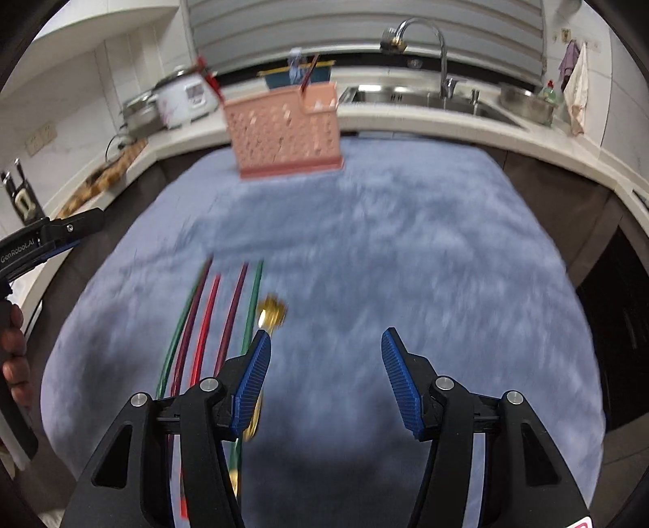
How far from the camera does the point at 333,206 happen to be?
1.005 feet

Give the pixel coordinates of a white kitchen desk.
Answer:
[548, 138]

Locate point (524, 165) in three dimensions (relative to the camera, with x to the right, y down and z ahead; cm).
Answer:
(52.0, -28.1, 46.1)

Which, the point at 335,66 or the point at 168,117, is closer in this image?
the point at 168,117

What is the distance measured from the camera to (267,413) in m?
0.16

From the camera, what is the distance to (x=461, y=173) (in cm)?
34.4

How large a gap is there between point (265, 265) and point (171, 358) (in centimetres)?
13.4

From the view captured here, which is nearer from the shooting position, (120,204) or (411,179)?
(411,179)

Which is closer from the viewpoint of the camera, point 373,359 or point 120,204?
point 373,359

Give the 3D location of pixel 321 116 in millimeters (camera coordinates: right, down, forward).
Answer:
(-7, -234, 325)

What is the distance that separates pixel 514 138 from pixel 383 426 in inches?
25.67

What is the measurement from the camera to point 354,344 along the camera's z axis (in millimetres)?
187

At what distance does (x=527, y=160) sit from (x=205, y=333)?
761 millimetres

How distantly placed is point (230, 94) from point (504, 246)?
4.092 feet

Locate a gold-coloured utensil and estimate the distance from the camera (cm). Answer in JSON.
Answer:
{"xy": [270, 315], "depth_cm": 20.7}

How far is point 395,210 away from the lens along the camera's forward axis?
28.6cm

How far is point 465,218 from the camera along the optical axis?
266mm

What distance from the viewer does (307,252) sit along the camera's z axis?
257 mm

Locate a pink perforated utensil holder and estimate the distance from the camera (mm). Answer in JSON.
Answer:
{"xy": [284, 126], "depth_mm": 336}

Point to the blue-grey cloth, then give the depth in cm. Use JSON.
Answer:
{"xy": [406, 244], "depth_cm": 24.6}

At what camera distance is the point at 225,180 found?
0.42 metres
